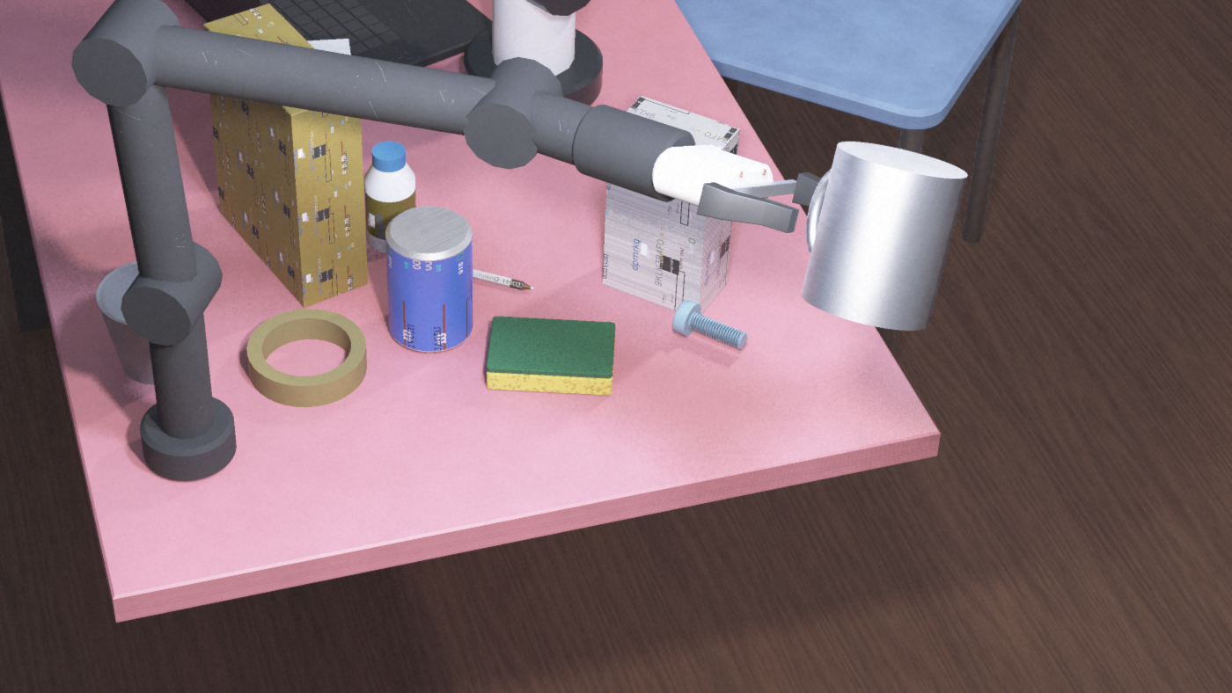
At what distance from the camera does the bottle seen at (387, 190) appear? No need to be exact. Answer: around 214 centimeters
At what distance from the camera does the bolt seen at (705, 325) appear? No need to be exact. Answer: around 209 centimeters
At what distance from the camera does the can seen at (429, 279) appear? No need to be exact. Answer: around 203 centimeters
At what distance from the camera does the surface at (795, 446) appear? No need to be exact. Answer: around 201 centimeters
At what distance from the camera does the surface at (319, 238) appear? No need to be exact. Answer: around 209 centimeters
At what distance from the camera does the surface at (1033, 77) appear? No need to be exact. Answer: around 367 centimeters
